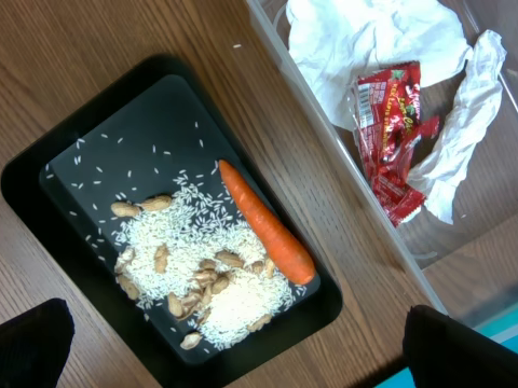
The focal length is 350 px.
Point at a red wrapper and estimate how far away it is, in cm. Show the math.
Location: (392, 124)
Endpoints: (361, 154), (438, 133)
Size in pixels = sqrt((438 - 361)^2 + (154 - 133)^2) = 80 px
Physical size ≈ 7.0 cm
Depth = focal length * physical size / size in pixels = 350 * 7.0 / 80 = 30.6 cm
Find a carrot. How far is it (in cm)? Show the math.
Location: (266, 224)
Endpoints: (222, 180), (311, 281)
Size in pixels = sqrt((311 - 222)^2 + (281 - 180)^2) = 135 px
Physical size ≈ 12.1 cm
Depth = focal length * physical size / size in pixels = 350 * 12.1 / 135 = 31.4 cm
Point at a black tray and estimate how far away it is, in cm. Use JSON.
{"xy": [55, 162], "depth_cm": 32.1}
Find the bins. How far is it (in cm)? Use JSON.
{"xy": [234, 363], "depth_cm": 34.7}
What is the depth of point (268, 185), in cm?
32.8
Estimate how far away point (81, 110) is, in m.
0.297
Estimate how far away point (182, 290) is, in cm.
34.4
